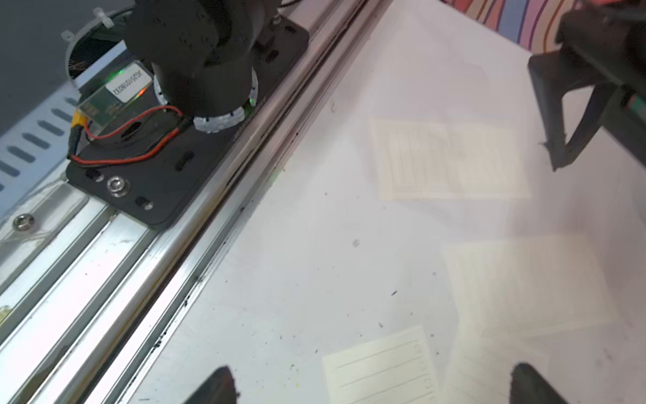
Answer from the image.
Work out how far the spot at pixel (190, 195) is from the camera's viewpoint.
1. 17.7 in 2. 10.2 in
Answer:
2.
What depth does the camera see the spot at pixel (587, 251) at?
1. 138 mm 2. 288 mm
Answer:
2.
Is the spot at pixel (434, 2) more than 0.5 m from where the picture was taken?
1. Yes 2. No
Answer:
2.
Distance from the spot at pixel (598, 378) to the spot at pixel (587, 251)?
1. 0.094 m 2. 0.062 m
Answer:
1.
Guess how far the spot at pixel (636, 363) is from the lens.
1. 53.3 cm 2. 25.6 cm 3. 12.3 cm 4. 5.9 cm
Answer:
2.
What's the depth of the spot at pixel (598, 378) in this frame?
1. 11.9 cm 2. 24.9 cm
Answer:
2.
